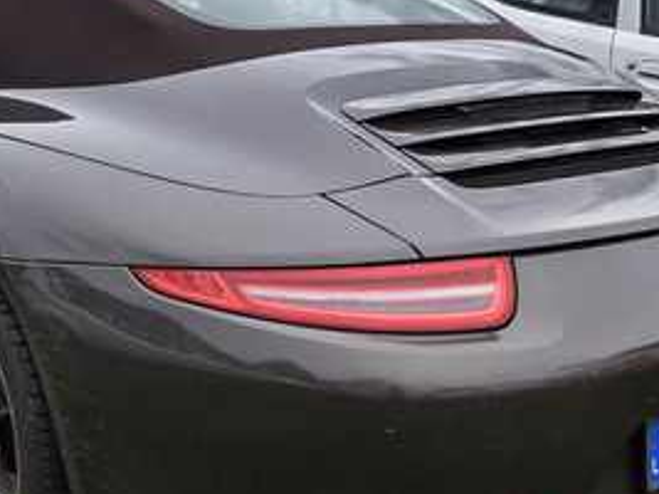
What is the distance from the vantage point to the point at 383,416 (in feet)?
5.46

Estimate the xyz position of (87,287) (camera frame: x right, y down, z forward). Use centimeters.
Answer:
(-38, 6, 183)

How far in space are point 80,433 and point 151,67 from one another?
706 millimetres

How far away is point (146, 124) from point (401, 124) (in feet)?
1.44

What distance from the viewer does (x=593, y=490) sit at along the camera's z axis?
1.80 metres

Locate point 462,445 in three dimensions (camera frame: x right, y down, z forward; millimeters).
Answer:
(183, 276, 1687)

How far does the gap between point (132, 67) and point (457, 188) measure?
27.5 inches

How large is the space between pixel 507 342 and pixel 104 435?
0.63 metres

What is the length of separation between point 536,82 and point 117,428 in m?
1.06

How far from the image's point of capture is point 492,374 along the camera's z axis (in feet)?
5.53

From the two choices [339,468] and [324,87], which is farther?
[324,87]

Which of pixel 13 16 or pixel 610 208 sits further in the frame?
pixel 13 16

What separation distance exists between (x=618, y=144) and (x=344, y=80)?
495 mm

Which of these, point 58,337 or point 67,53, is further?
point 67,53

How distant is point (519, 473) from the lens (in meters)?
1.73

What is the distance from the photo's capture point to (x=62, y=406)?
1.87 meters

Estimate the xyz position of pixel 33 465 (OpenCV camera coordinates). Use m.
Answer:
(-0.49, 0.36, 1.94)

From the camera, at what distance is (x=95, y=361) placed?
71.2 inches

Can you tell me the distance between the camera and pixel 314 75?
7.10ft

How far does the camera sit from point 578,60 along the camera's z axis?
8.68ft

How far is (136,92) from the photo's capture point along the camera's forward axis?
2.13 m
